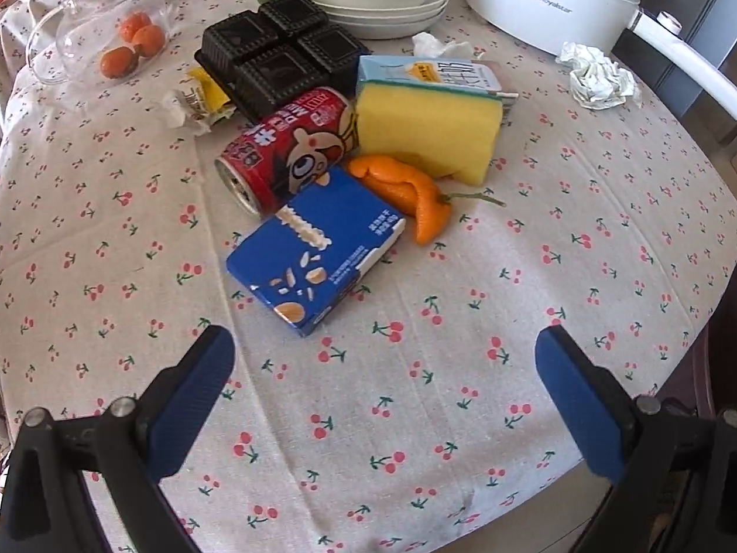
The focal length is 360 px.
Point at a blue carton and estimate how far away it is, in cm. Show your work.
Position in the image: (315, 258)
Endpoints: (279, 211), (356, 282)
Size in pixels = sqrt((356 - 279)^2 + (282 - 211)^2) = 105 px
Actual size ≈ 6.0 cm
Depth = focal length * actual size / size in pixels = 360 * 6.0 / 105 = 20.6 cm
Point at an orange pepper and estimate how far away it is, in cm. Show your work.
Position in the image: (411, 194)
Endpoints: (370, 154), (442, 230)
Size in pixels = sqrt((442 - 370)^2 + (230 - 154)^2) = 105 px
Actual size ≈ 6.5 cm
Depth = focal length * actual size / size in pixels = 360 * 6.5 / 105 = 22.3 cm
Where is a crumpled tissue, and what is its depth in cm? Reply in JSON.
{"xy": [599, 77], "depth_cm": 29.1}
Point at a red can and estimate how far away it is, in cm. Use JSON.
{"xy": [288, 150], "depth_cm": 19.6}
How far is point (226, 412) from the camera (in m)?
0.16
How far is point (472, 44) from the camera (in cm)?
34.4
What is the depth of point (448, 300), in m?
0.21
